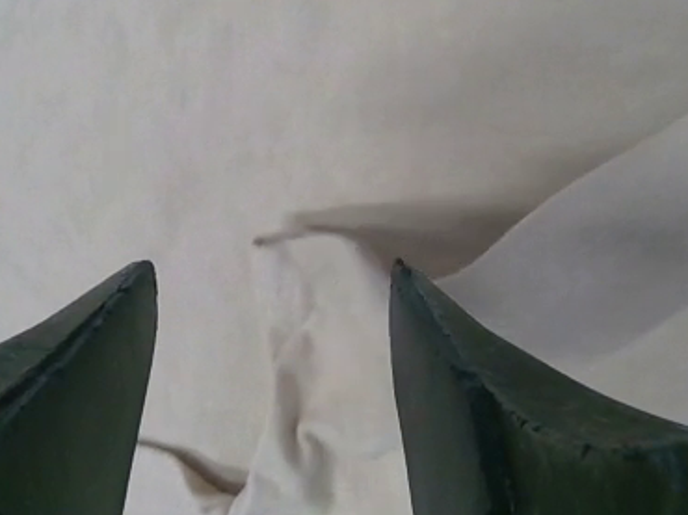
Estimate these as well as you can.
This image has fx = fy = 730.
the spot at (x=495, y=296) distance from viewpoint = 20.5 cm
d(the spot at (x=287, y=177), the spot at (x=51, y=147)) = 9.1 cm
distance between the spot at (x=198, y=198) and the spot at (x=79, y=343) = 13.8 cm
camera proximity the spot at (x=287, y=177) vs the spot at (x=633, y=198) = The spot at (x=633, y=198)
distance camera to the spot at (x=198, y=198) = 23.3 cm
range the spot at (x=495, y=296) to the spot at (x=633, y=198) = 4.4 cm
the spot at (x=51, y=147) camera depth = 24.8 cm
